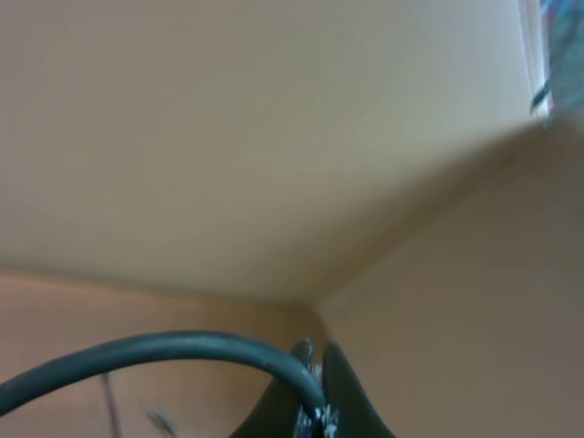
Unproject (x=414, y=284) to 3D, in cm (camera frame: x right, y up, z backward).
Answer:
(30.0, -15.9, -94.5)

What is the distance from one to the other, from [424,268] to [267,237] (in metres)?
0.42

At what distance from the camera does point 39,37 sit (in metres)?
0.36

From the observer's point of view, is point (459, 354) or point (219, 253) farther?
point (459, 354)

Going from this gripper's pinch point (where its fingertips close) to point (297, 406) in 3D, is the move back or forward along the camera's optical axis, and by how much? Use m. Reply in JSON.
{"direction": "back", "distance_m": 0.031}

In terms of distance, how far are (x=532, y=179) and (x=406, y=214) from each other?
28.7 centimetres

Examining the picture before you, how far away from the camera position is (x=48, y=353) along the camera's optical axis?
19.95 inches

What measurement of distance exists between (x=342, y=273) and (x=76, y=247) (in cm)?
61.1

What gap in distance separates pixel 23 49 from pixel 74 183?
0.17 metres

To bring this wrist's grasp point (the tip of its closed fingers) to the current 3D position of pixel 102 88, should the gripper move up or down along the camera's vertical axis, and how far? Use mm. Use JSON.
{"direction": "up", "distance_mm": 168}

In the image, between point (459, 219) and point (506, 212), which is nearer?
point (506, 212)

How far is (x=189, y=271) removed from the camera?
0.72m

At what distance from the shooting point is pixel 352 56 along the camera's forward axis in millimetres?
507

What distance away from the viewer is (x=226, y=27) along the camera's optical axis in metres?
0.42

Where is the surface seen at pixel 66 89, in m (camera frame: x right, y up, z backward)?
(-0.222, 0.128, -0.403)

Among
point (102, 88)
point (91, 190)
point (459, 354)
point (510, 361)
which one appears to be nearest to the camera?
point (102, 88)

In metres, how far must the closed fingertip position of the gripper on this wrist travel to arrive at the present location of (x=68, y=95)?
0.42

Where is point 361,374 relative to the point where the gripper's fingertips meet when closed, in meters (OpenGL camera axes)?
(0.169, -0.353, -0.876)

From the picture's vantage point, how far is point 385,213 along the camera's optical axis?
85.0 cm

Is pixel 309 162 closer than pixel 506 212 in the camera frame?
Yes

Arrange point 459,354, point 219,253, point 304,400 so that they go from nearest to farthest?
point 304,400 → point 219,253 → point 459,354

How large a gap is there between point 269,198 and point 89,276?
30.0 centimetres

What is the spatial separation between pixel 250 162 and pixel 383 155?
0.25 metres

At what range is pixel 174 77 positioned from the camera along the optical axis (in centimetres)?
43.8

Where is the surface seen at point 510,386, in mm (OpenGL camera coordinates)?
(450, -345, -774)

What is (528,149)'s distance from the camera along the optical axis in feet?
2.81

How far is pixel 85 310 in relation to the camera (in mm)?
580
